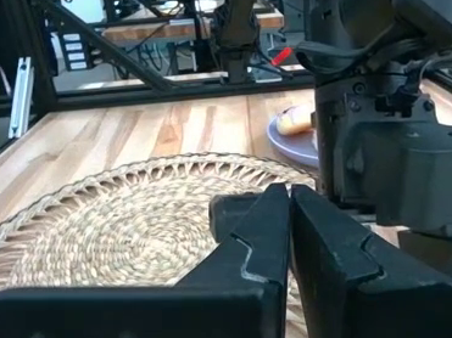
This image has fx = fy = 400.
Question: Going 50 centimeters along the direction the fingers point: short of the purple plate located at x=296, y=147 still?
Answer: no

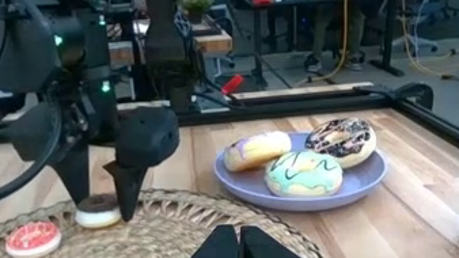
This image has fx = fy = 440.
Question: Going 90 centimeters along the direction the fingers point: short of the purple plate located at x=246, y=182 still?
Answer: no

